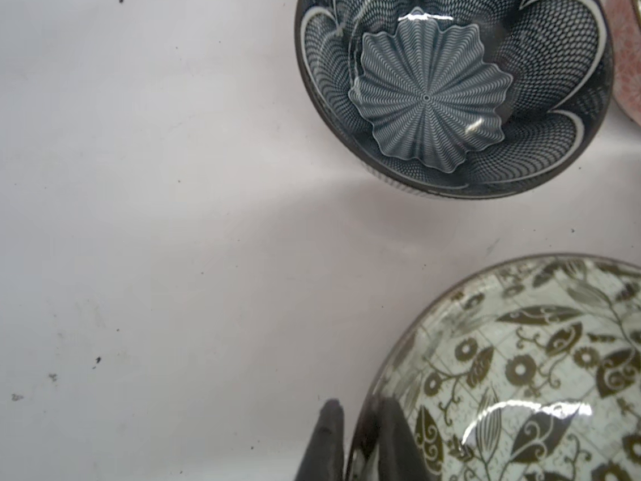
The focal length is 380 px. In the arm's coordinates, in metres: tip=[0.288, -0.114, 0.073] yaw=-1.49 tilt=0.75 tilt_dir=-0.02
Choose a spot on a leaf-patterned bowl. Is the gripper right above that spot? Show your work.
Leaf-patterned bowl: at (607, 426)
Where the gripper would land: (359, 426)
Gap right in the image ≈ 0.081 m
Gap up in the image ≈ -0.007 m
Image right, in the arm's axes = (cos(yaw), sin(yaw)) = (cos(-1.49), sin(-1.49)) = (0.081, -0.997)
Image up, in the arm's axes = (-sin(yaw), cos(yaw)) = (0.997, 0.081)
Move = gap right × image right + gap up × image up = 0.081 × (0.081, -0.997) + (-0.007) × (0.997, 0.081) = (0.000, -0.081) m
New position = tip + move = (0.288, -0.114) + (0.000, -0.081) = (0.288, -0.195) m
Distance to move = √(0.000² + (-0.081)²) = 0.081 m
Lined up (within 0.02 m)? 0.081 ≥ 0.02, so no
